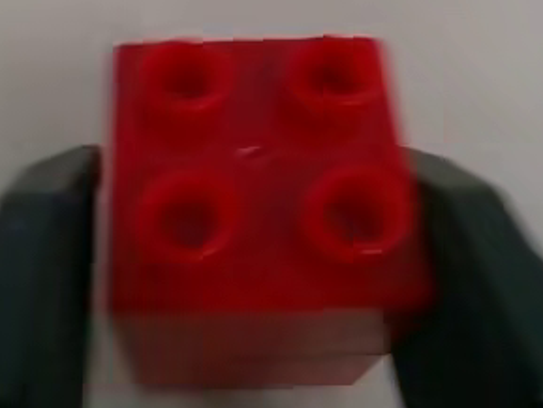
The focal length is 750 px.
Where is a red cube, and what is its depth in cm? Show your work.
Position in the image: (260, 198)
Opposite edges: (109, 217), (417, 209)
Apparent size = √((417 - 109)² + (217 - 209)²) = 308 px
True size ≈ 3.2 cm
Distance from the camera = focal length × true size / apparent size = 750 × 3.2 / 308 = 7.8 cm
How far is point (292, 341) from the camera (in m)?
0.08
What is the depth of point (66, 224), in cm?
7.7
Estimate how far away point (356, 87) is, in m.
0.08
